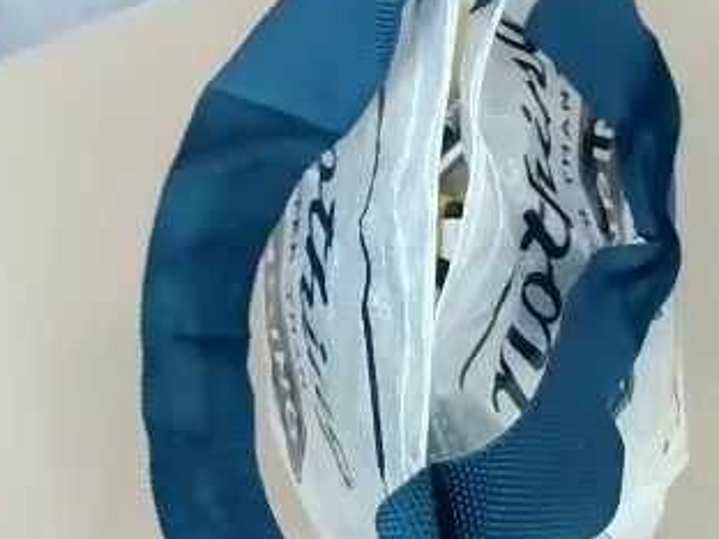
Query: what is distance of pixel (107, 77) to the camera
[cm] Answer in a sentence.
Result: Pixel (107, 77) has a depth from the camera of 52.2 centimeters.
Query: How far does the camera sit from pixel (171, 468) in cm? Answer in a sentence.
Result: Pixel (171, 468) appears at a camera distance of 15.9 centimeters.
Query: Give me the range from the camera to pixel (471, 383). [cm] Answer in a sentence.
Result: Pixel (471, 383) lies at roughly 13.6 centimeters from the camera.
